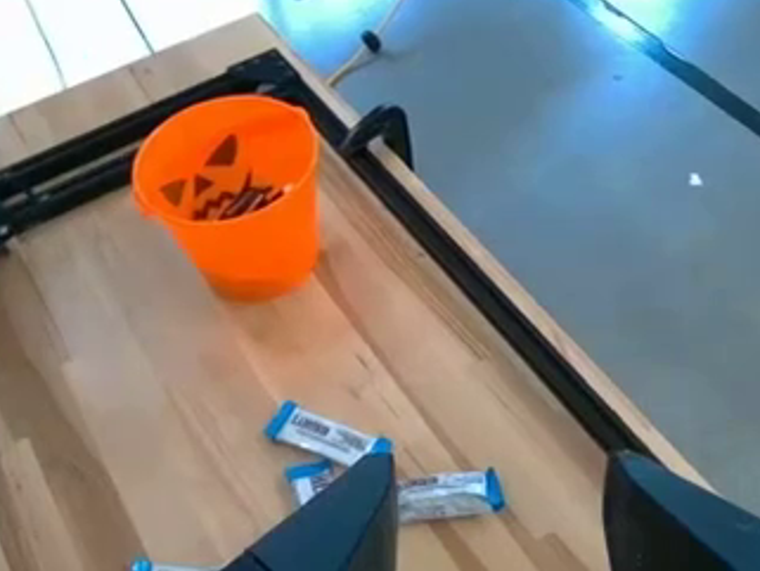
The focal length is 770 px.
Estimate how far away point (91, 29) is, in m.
2.412
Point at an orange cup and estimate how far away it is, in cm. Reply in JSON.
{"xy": [226, 155], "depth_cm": 68.0}
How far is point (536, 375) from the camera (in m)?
0.616
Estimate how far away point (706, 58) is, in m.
2.207
